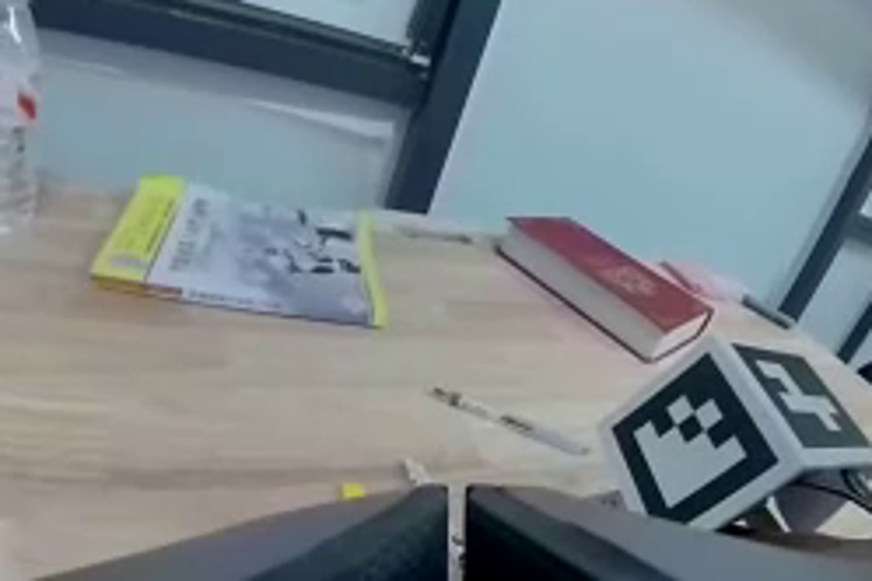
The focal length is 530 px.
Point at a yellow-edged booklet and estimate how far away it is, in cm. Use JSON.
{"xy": [194, 246], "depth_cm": 47.8}
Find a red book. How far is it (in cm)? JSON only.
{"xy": [614, 288], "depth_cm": 64.1}
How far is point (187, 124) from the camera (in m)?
0.933
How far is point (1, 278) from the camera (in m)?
0.356
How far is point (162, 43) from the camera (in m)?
0.819
